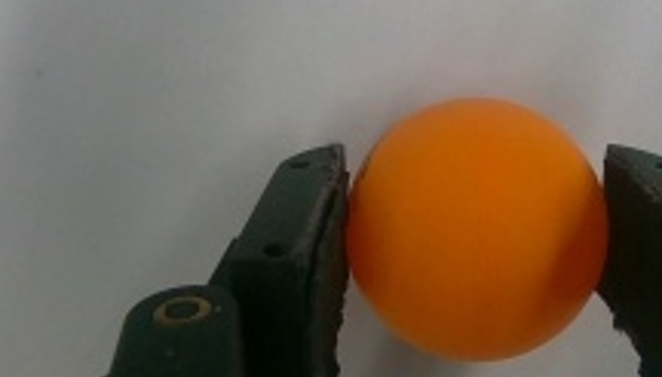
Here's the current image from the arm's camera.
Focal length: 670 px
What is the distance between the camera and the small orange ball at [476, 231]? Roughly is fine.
8 cm
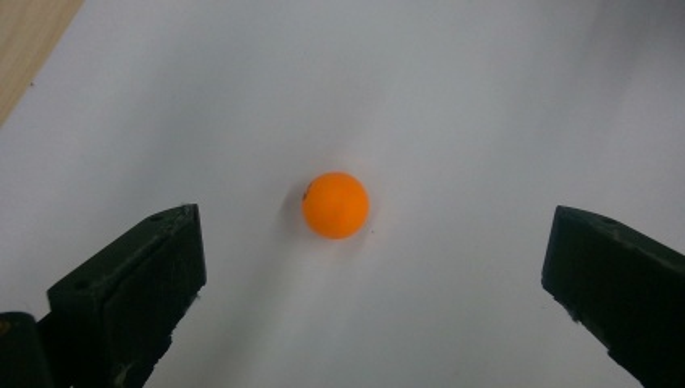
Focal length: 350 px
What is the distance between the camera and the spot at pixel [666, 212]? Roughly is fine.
25 cm
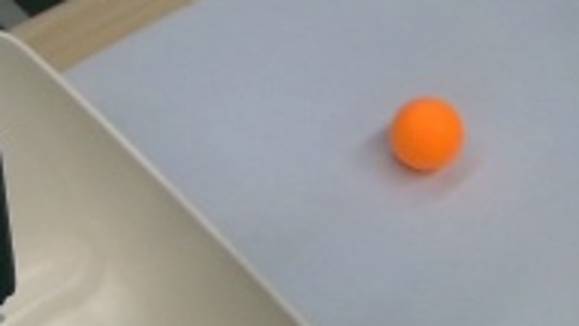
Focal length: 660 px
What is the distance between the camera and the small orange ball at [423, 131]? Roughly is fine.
36 cm
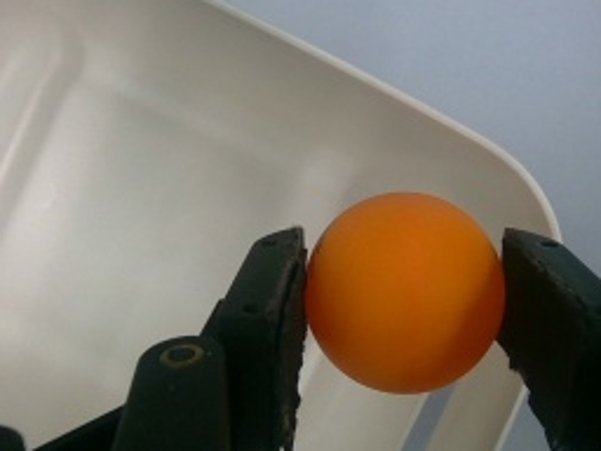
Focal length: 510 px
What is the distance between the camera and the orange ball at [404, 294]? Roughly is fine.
8 cm
